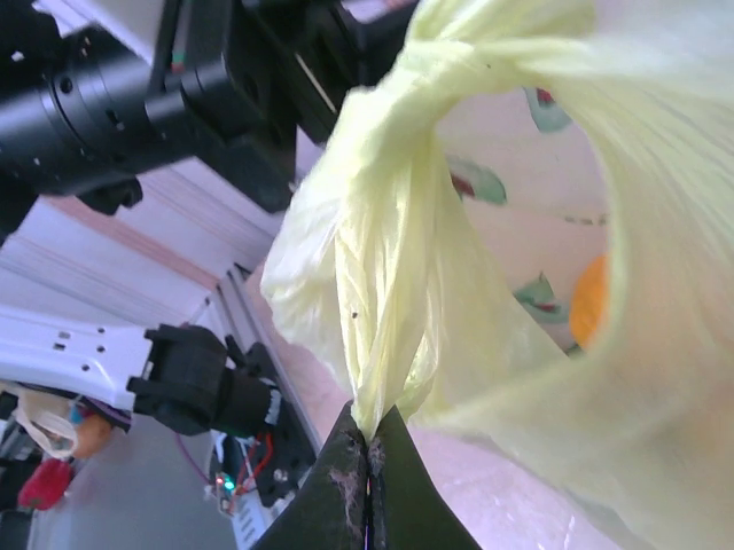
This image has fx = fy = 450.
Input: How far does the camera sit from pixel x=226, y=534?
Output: Approximately 44.9 cm.
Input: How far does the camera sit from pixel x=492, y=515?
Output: Approximately 29.0 cm.
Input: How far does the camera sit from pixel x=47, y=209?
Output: Approximately 60.1 cm.
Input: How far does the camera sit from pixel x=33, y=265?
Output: Approximately 62.3 cm.
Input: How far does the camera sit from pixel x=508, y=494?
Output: Approximately 29.0 cm.
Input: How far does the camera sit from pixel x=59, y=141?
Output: Approximately 16.7 cm.
